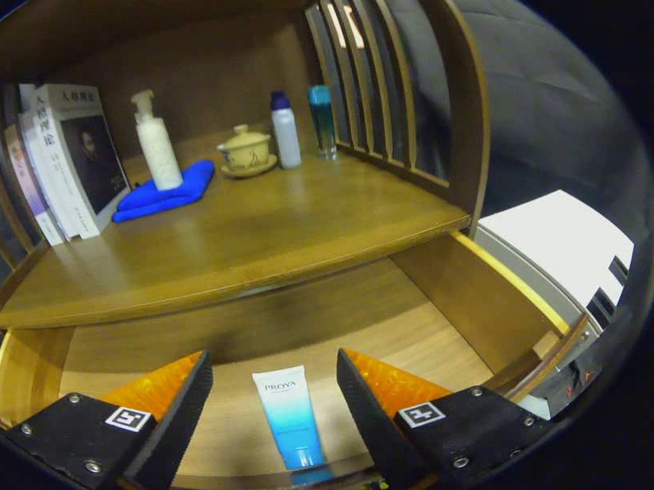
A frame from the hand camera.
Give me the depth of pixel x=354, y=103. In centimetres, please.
34.7 centimetres
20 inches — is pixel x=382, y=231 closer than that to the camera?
yes
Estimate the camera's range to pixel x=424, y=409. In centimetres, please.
7.1 centimetres
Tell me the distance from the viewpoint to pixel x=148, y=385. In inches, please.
3.3 inches
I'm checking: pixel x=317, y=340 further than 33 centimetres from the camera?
no
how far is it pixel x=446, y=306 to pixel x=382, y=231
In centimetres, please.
12.3 centimetres
